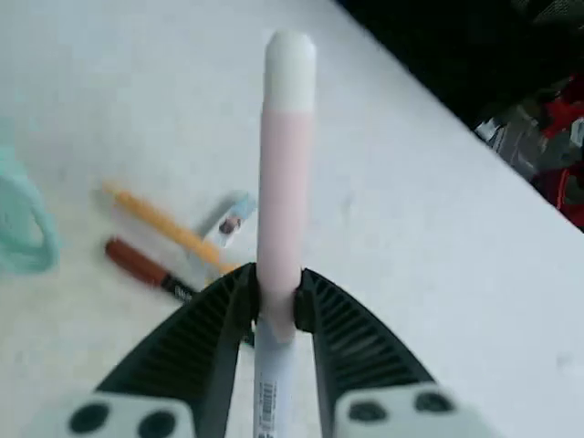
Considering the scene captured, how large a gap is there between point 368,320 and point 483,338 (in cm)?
30.3

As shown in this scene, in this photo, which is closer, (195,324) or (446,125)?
(195,324)

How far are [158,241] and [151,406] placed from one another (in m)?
0.224

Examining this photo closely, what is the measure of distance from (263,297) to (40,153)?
9.03 inches

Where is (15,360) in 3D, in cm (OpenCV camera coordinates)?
(-16.3, 8.1, 23.4)

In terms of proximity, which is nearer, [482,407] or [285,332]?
[285,332]

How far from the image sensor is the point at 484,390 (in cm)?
34.6

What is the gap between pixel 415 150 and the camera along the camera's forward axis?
41.2cm

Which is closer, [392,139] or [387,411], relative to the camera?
[387,411]

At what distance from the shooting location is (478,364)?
353mm

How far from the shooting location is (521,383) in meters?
0.362

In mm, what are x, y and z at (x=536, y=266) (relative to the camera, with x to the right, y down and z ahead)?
(240, 49, 422)

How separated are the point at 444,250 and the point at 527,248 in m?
0.109

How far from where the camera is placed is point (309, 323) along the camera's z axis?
12.1 centimetres

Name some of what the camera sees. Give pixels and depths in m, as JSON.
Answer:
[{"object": "white cap", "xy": [290, 75], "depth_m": 0.105}, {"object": "small pale tube", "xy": [226, 219], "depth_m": 0.300}]

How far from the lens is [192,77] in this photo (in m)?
0.341

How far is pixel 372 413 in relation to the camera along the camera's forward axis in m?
0.076

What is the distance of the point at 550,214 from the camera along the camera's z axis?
1.509ft
